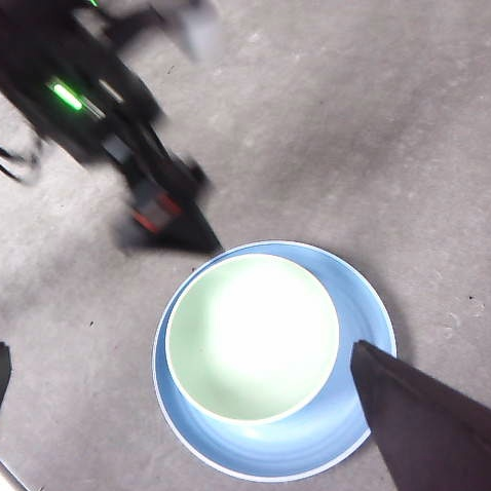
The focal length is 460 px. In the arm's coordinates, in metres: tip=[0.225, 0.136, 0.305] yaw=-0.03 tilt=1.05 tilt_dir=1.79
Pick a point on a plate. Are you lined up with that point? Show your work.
Plate: at (314, 419)
Where the gripper would land, going straight down: below the image
Error right in the image: about -0.002 m
Error up in the image: about 0.055 m
Image right, in the arm's axes = (cos(yaw), sin(yaw)) = (cos(-0.03), sin(-0.03)) = (1.000, -0.030)
Image up, in the arm's axes = (-sin(yaw), cos(yaw)) = (0.030, 1.000)
Move = error right * image right + error up * image up = -0.002 * (1.000, -0.030) + 0.055 * (0.030, 1.000) = (0.000, 0.055) m
Target = tip + move = (0.225, 0.136) + (0.000, 0.055) = (0.225, 0.191) m
Distance to move = sqrt(0.000^2 + 0.055^2) = 0.055 m
Lined up (within 0.02 m)? 0.055 >= 0.02, so no
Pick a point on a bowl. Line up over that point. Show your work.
Bowl: at (252, 337)
Where the gripper would land, going straight down: below the image
Error right in the image: about -0.043 m
Error up in the image: about 0.127 m
Image right, in the arm's axes = (cos(yaw), sin(yaw)) = (cos(-0.03), sin(-0.03)) = (1.000, -0.030)
Image up, in the arm's axes = (-sin(yaw), cos(yaw)) = (0.030, 1.000)
Move = error right * image right + error up * image up = -0.043 * (1.000, -0.030) + 0.127 * (0.030, 1.000) = (-0.039, 0.128) m
Target = tip + move = (0.225, 0.136) + (-0.039, 0.128) = (0.186, 0.264) m
Distance to move = sqrt((-0.039)^2 + 0.128^2) = 0.134 m
Lined up already (within 0.02 m)? 0.134 >= 0.02, so no
